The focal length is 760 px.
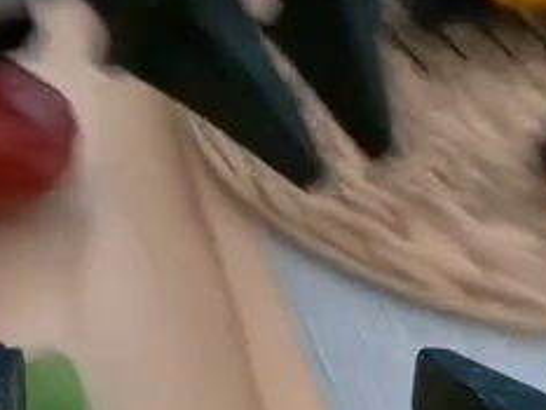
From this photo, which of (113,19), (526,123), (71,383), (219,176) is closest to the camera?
(113,19)

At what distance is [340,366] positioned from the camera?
0.316 m

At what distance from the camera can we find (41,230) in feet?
1.175

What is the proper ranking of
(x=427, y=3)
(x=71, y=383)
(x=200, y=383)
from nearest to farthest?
(x=71, y=383) → (x=200, y=383) → (x=427, y=3)

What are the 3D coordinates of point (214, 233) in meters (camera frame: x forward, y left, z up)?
(0.367, 0.029, -0.014)

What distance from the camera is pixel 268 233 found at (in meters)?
0.370

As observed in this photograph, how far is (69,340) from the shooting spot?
0.313 metres

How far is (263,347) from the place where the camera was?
0.320 m

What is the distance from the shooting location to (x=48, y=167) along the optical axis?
1.075ft

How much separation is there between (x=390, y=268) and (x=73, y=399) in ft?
0.510

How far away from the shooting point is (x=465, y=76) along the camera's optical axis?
46.3cm

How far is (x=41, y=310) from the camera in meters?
0.323

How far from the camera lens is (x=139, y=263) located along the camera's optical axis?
0.348m

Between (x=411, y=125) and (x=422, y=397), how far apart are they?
0.329 meters

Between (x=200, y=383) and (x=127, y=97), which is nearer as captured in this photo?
(x=200, y=383)

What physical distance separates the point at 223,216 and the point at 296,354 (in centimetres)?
8.8

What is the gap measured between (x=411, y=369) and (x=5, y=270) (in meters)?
0.183

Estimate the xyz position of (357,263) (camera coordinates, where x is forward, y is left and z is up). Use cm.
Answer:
(34.9, -3.6, -2.7)

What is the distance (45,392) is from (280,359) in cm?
10.3

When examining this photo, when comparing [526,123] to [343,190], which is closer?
[343,190]

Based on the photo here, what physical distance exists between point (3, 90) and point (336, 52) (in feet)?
0.538

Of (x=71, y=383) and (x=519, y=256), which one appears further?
(x=519, y=256)

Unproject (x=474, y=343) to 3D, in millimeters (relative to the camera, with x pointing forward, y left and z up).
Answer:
(332, -83, -59)
